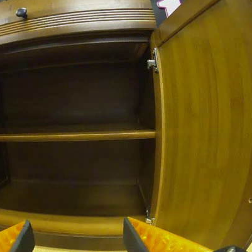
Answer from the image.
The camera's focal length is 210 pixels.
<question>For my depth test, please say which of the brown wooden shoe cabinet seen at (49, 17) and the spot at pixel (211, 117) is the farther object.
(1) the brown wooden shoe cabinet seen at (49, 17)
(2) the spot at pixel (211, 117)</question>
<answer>1</answer>
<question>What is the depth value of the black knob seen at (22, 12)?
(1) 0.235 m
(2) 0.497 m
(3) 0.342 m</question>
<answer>3</answer>
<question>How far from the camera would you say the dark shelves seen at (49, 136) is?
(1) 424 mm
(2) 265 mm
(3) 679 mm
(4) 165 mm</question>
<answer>1</answer>
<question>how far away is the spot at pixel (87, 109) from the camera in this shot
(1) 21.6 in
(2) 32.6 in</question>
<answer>2</answer>
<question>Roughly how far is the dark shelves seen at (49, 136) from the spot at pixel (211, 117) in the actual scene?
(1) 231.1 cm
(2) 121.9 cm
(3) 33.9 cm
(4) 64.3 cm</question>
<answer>3</answer>
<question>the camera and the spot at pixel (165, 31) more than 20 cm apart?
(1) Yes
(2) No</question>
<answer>1</answer>
